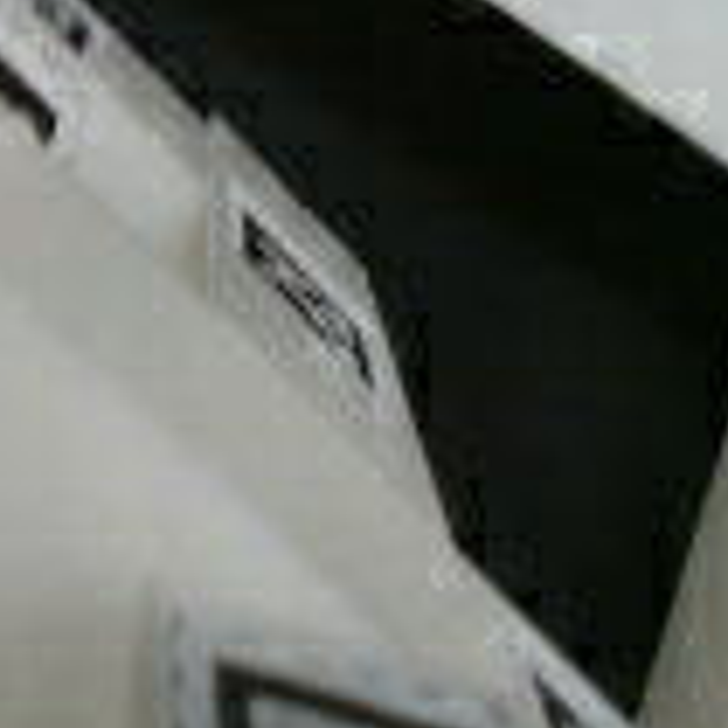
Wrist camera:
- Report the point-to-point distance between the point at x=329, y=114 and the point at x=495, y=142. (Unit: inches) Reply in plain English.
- approx 1.1 inches
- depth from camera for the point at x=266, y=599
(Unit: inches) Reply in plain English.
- Roughly 3.7 inches.
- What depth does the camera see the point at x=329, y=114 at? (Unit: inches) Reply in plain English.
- Approximately 7.0 inches.
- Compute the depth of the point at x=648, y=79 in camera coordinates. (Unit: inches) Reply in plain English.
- That's 6.0 inches.
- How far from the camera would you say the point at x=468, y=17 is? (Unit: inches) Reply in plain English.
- 7.0 inches.
